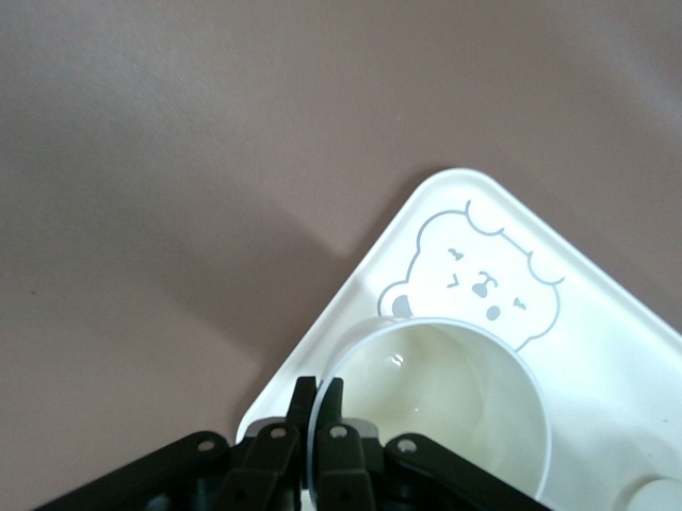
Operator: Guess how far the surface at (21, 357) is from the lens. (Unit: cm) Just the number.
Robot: 23.0
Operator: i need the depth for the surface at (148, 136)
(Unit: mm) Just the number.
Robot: 230
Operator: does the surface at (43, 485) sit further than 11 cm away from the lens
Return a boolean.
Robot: True
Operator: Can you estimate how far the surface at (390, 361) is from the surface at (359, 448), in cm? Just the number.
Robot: 11.7
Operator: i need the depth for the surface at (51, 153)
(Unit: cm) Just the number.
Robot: 22.6
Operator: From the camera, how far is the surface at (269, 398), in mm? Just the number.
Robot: 235
